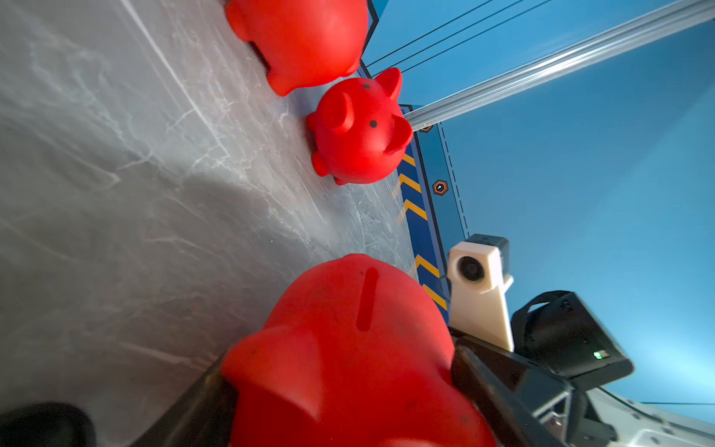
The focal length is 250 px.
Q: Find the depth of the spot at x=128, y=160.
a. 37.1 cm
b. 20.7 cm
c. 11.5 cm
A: c. 11.5 cm
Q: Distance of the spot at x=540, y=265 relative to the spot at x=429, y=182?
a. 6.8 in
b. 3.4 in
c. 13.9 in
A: c. 13.9 in
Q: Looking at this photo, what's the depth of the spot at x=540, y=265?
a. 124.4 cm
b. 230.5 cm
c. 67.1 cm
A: c. 67.1 cm
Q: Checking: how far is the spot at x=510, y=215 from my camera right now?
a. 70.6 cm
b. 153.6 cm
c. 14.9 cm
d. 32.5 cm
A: a. 70.6 cm
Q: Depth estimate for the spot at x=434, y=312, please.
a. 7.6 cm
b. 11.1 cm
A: b. 11.1 cm
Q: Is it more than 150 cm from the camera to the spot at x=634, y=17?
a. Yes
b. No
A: b. No
